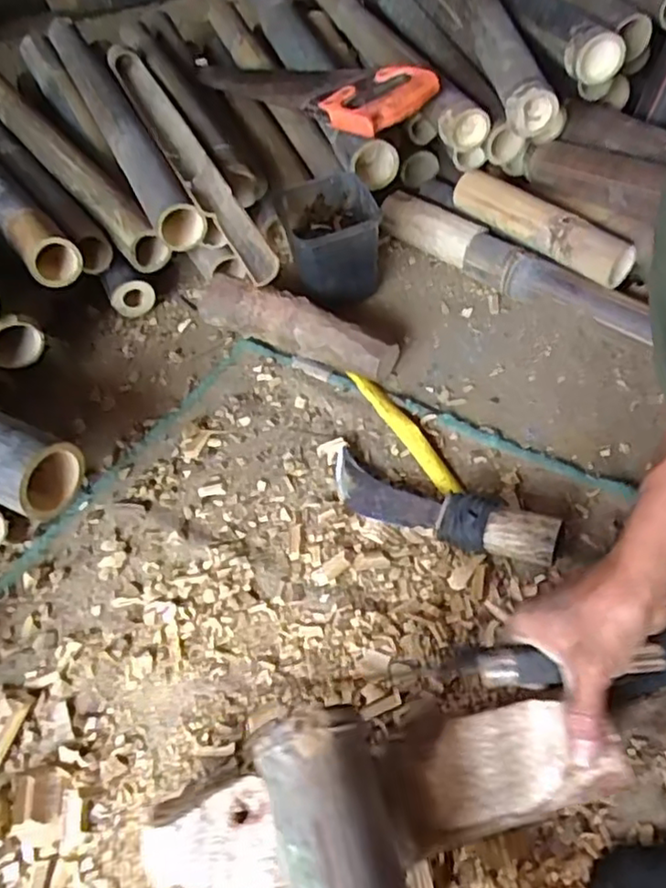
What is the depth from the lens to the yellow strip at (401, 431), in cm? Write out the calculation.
Opposite edges: (363, 378), (457, 494)
Physical size across the line of sight ≈ 16.4 cm
Size in the image = √((457 - 363)² + (494 - 378)²) = 149 px
Focal length ≈ 660 px
Depth = focal length · physical size / size in the image = 660 · 16.4 / 149 = 72.6 cm
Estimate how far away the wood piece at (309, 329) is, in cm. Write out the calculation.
Opposite edges: (198, 289), (397, 363)
Physical size across the line of sight ≈ 25.6 cm
Size in the image = √((397 - 198)² + (363 - 289)²) = 212 px
Depth = focal length · physical size / size in the image = 660 · 25.6 / 212 = 79.7 cm
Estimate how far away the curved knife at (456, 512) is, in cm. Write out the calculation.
Opposite edges: (334, 472), (557, 549)
Physical size across the line of sight ≈ 23.2 cm
Size in the image = √((557 - 334)² + (549 - 472)²) = 236 px
Depth = focal length · physical size / size in the image = 660 · 23.2 / 236 = 64.9 cm
